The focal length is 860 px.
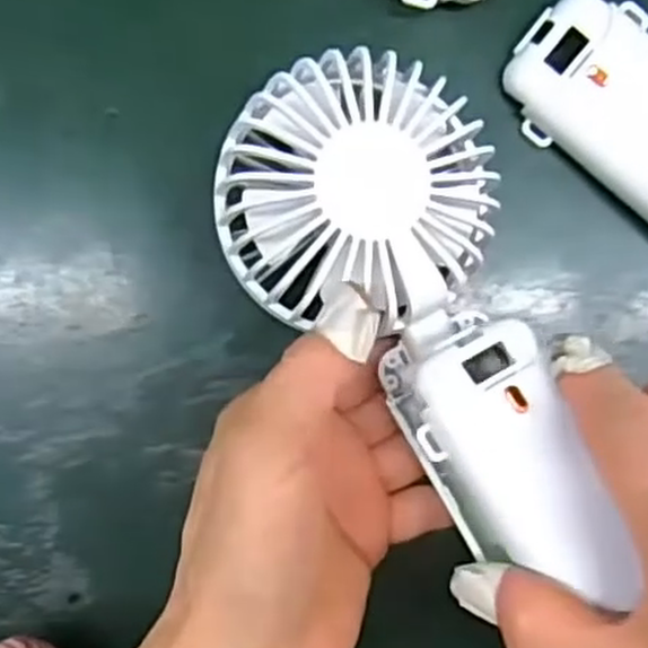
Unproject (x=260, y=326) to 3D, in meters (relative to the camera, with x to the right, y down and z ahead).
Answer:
(-0.021, 0.001, 0.293)

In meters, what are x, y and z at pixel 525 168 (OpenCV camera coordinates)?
(0.070, -0.054, 0.300)

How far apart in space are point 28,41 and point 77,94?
0.023m

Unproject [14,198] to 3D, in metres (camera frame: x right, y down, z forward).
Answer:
(-0.101, -0.041, 0.289)

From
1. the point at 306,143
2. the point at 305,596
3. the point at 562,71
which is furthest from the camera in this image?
the point at 562,71

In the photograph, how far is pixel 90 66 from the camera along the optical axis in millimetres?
289

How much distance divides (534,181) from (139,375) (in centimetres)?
15.2

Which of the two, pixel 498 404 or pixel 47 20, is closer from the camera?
pixel 498 404

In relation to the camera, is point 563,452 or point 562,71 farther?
point 562,71

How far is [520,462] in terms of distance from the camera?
0.234 metres

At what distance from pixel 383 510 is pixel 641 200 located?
13.6 cm

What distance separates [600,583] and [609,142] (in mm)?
147

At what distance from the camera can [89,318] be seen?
0.294m

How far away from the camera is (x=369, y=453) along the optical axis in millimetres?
274

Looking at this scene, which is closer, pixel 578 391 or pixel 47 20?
pixel 578 391

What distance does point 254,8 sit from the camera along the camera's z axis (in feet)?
0.973

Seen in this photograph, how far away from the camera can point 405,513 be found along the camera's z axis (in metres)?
0.276

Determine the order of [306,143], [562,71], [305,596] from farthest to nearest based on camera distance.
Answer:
[562,71] → [306,143] → [305,596]

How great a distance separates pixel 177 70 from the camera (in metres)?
0.292

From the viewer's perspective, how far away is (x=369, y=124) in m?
0.253

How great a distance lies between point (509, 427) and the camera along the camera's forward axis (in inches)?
9.32

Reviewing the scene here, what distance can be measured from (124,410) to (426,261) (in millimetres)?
117

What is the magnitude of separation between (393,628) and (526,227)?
0.151m
